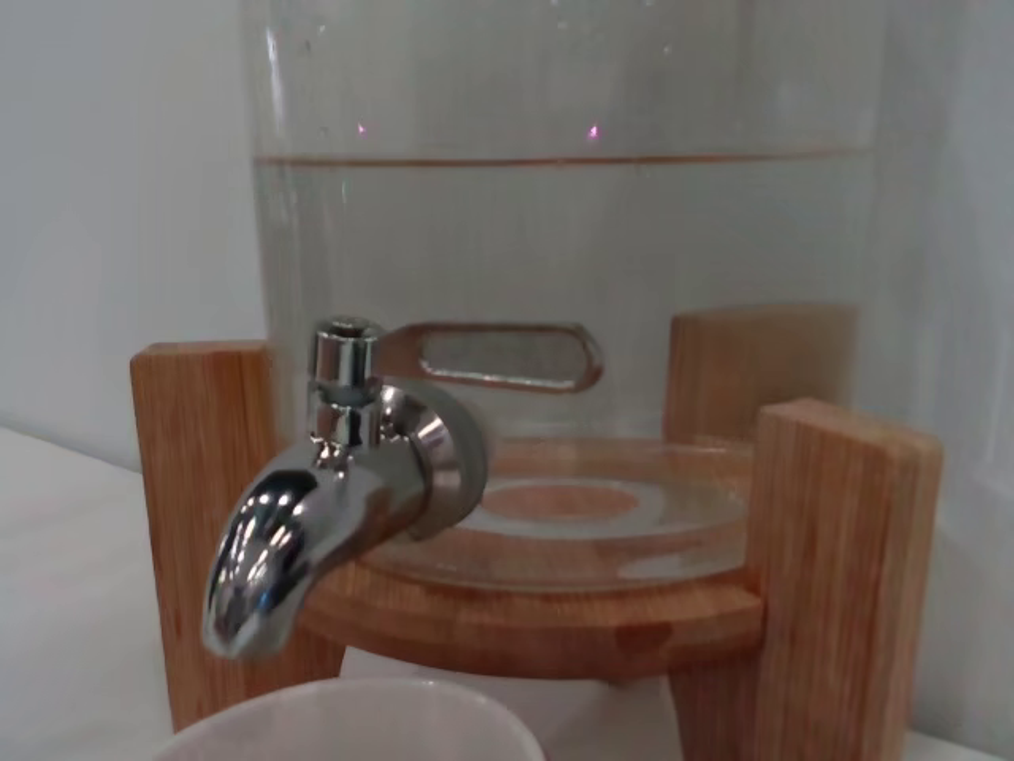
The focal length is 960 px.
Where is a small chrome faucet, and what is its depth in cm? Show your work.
Pixel: (392, 463)
Edges: (204, 615), (483, 325)
Apparent size = sqrt((483 - 204)^2 + (615 - 325)^2) = 402 px
Physical size ≈ 6.8 cm
Distance from the camera = focal length * physical size / apparent size = 960 * 6.8 / 402 = 16.2 cm
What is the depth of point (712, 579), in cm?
20.4
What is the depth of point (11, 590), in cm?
42.9
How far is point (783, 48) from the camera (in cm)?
22.6
